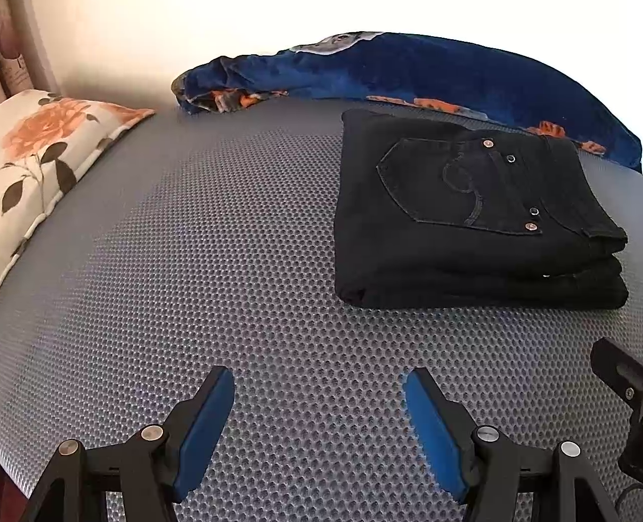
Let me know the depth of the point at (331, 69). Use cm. 35.0
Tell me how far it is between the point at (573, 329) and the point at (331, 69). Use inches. 15.1
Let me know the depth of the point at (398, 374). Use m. 0.151
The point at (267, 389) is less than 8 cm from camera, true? No
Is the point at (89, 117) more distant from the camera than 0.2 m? Yes
